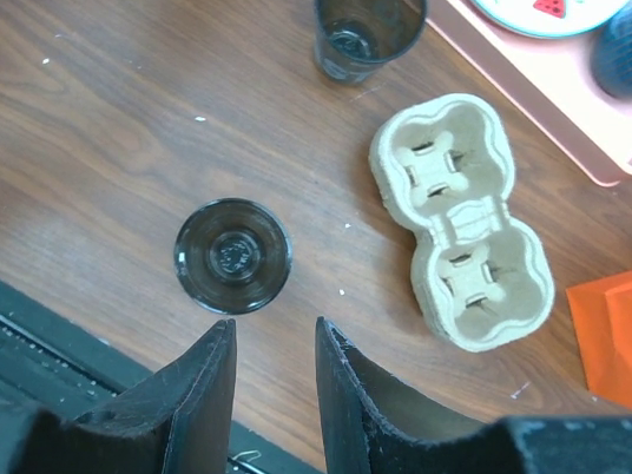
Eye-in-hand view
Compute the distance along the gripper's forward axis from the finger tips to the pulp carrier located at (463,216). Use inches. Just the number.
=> 7.9
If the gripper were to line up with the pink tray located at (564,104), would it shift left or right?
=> right
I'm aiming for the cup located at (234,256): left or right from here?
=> left
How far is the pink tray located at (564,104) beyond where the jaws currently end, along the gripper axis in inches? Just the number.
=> 13.0
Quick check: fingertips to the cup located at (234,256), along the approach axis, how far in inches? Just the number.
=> 8.3
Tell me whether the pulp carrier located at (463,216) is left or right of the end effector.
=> right
